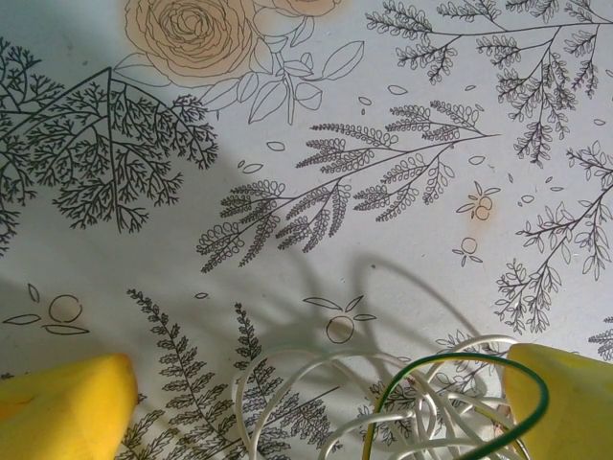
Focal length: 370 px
Identify whichever of the surface at 582,340 and the surface at 115,366 lies farther from the camera.
the surface at 582,340

ok so the surface at 558,314 and the surface at 30,269, which one is further away from the camera in this shot
the surface at 558,314

what is distance of the surface at 371,250 to the camera
[millimeters]
116 mm

What's the camera depth reading for the surface at 582,302? [millimeters]
131 mm

Report the point-to-point distance between the surface at 582,340 and the surface at 371,250. [millimeters]
83 mm

How far from the camera would you say the surface at 86,364 is? [millimeters]
83 mm

